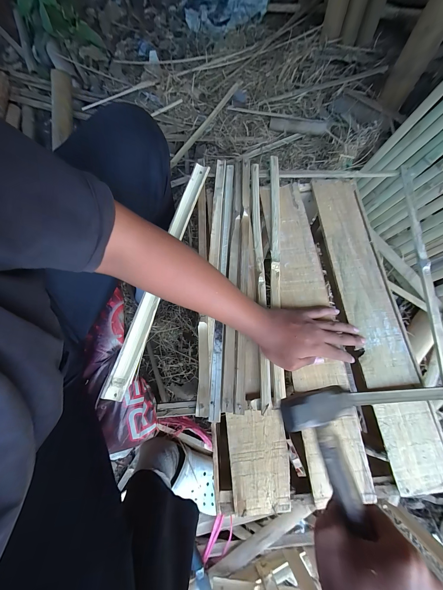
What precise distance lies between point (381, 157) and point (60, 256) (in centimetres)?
92.0

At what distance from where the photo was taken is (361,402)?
363 mm

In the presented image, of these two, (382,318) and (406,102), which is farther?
(406,102)

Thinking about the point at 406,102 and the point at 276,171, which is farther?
the point at 406,102

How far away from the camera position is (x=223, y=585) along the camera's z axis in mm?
503

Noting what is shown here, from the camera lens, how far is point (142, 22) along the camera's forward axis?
1189mm

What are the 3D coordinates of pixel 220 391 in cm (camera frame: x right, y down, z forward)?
(-0.2, 15.8, 36.6)

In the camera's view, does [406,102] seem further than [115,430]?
Yes

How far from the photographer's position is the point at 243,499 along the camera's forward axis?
0.33 meters

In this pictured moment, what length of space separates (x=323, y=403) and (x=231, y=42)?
159.9 centimetres

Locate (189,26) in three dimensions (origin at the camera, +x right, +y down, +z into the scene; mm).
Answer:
(-170, -1408, 1174)

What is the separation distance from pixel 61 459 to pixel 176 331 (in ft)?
1.26

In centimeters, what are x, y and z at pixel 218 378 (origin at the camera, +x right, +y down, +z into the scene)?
(-0.5, 13.9, 37.3)

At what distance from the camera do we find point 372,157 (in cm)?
73.6

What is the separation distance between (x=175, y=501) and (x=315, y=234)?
726 millimetres

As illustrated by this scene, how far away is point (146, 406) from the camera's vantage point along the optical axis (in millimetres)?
504

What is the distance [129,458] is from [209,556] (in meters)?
0.32

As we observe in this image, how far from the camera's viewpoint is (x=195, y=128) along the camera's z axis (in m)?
0.96

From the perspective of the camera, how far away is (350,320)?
0.41 meters

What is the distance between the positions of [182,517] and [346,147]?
3.712 feet

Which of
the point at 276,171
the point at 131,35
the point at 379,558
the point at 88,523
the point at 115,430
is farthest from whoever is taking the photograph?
the point at 131,35

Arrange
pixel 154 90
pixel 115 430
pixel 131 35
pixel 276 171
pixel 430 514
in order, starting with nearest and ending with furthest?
1. pixel 115 430
2. pixel 276 171
3. pixel 430 514
4. pixel 154 90
5. pixel 131 35

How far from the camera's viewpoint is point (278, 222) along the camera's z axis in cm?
48.0
